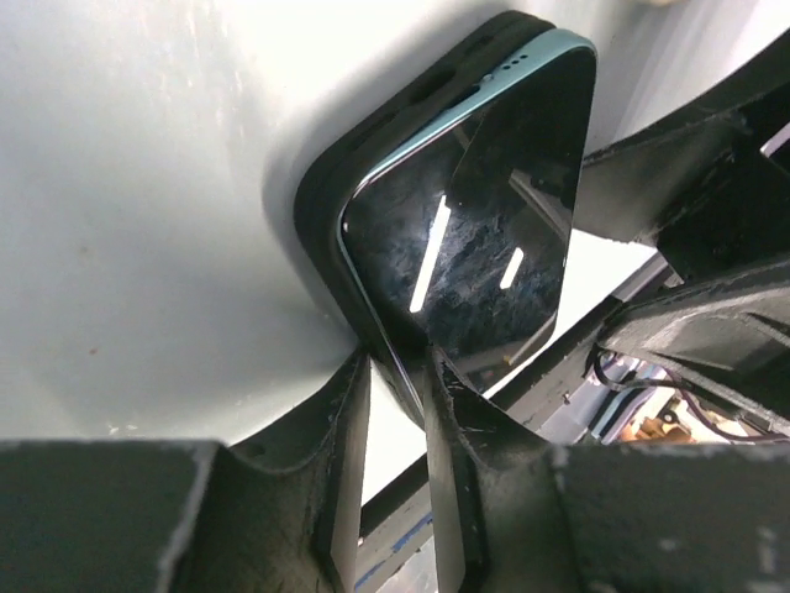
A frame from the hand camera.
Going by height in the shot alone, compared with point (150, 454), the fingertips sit higher.
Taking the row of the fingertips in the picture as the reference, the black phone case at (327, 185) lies above it.
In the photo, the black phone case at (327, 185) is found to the left of the gripper.
